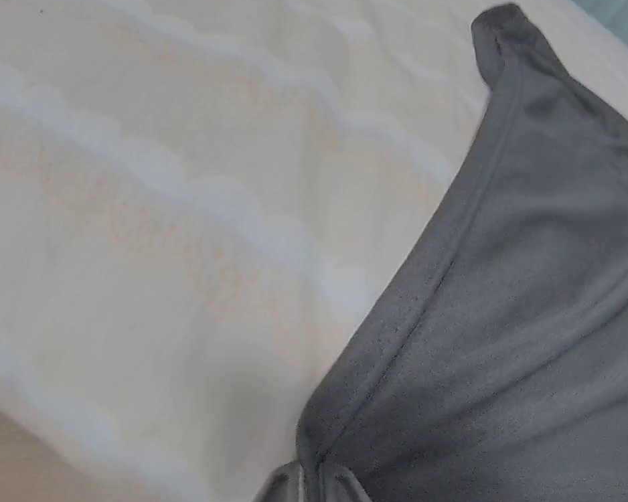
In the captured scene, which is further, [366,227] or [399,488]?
[366,227]

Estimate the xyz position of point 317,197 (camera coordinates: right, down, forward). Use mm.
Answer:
(1, -19, 120)

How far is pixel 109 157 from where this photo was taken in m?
0.106

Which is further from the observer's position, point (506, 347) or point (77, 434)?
point (506, 347)

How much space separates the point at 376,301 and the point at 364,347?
16 mm

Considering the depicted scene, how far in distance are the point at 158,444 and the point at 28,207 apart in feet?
0.272

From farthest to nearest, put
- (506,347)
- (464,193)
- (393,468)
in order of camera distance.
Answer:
(464,193), (506,347), (393,468)

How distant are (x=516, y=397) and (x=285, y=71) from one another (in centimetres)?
16.5

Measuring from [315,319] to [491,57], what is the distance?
23.5 cm

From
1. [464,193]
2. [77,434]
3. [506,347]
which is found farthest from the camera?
[464,193]

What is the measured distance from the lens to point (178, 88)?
0.128m

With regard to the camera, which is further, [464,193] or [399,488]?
[464,193]

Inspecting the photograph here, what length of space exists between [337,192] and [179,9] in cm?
13.6

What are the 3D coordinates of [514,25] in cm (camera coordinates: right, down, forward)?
(16.4, -19.1, 24.0)

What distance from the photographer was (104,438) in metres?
0.073

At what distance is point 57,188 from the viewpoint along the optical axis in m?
0.096

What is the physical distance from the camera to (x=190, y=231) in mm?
101

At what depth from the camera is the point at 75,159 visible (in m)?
0.102

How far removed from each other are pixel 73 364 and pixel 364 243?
0.094 meters

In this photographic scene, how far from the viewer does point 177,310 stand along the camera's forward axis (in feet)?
0.294

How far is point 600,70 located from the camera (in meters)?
0.390

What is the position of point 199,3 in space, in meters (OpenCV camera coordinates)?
(-0.061, -0.136, 0.164)

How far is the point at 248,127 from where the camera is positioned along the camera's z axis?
127mm
